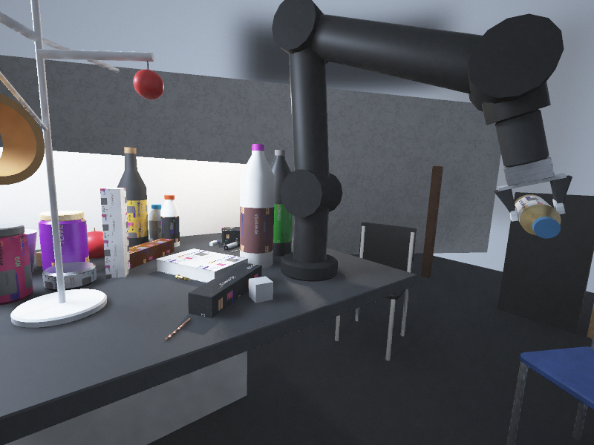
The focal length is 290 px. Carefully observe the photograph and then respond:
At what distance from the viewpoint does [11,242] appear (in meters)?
0.479

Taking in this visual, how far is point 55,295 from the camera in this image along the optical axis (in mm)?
495

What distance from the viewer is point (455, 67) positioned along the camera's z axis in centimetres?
45.8

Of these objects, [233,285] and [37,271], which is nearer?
[233,285]

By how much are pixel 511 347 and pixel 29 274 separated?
2756mm

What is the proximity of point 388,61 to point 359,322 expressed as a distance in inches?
88.12

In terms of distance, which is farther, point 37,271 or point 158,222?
point 158,222

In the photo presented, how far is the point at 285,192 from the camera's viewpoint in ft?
2.154

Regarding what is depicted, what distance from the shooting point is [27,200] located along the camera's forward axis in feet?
2.970

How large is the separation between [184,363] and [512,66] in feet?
1.972

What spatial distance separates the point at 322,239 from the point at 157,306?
0.366 meters

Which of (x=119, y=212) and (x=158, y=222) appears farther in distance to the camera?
(x=158, y=222)

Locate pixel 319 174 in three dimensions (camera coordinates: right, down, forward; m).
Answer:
(0.051, -0.107, 0.639)

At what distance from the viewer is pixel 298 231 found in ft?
2.212

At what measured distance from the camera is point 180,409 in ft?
4.367

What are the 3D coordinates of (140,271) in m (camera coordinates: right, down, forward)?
(-0.370, 0.115, 0.677)

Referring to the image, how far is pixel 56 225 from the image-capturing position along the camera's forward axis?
1.475 ft
